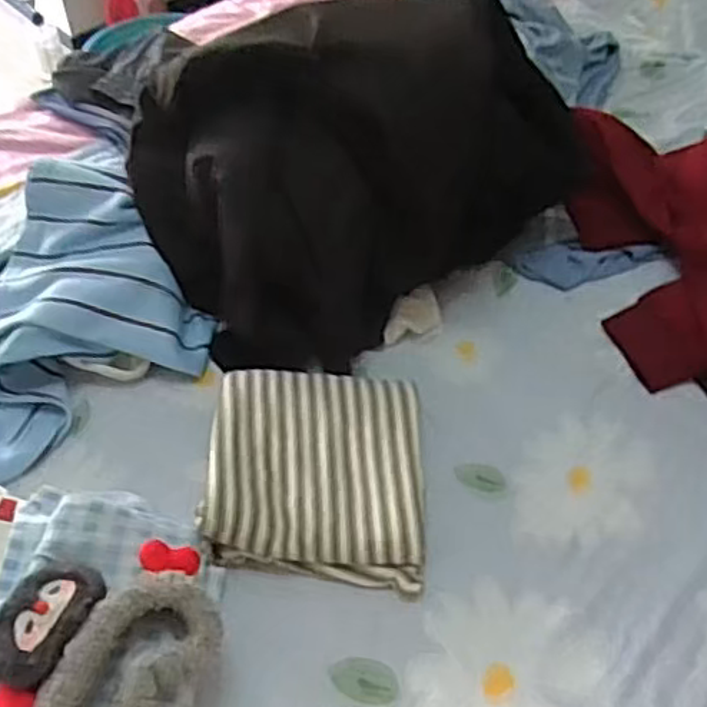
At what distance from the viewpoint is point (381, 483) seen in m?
0.745

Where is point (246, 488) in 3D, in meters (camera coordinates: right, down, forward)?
(-0.092, 0.117, 0.718)

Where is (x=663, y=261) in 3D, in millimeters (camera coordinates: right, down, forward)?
(366, -109, 977)

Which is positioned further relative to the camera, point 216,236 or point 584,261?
point 584,261

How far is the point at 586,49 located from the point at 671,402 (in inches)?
24.60

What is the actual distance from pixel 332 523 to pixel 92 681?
23.4 centimetres

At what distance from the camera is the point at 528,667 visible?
0.685m

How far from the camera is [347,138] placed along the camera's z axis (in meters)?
0.784

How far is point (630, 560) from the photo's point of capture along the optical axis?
754 millimetres

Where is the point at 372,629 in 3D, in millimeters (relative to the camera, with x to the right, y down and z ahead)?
(16, 230, 695)

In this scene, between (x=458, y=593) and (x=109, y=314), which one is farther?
(x=109, y=314)

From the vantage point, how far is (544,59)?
121.2 centimetres

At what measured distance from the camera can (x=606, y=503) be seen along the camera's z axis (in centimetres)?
79.0

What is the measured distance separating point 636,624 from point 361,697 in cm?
24.6

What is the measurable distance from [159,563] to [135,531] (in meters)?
0.039

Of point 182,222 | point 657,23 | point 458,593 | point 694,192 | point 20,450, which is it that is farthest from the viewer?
point 657,23

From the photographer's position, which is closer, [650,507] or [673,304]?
[650,507]

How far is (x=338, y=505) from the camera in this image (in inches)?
28.70

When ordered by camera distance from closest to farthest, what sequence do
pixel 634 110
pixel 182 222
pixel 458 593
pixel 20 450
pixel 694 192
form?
pixel 458 593 → pixel 20 450 → pixel 182 222 → pixel 694 192 → pixel 634 110

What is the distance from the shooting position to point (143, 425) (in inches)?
33.64

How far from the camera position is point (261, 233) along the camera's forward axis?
2.690 feet

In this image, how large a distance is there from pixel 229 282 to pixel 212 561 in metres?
0.284

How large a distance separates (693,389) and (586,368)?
0.111 meters
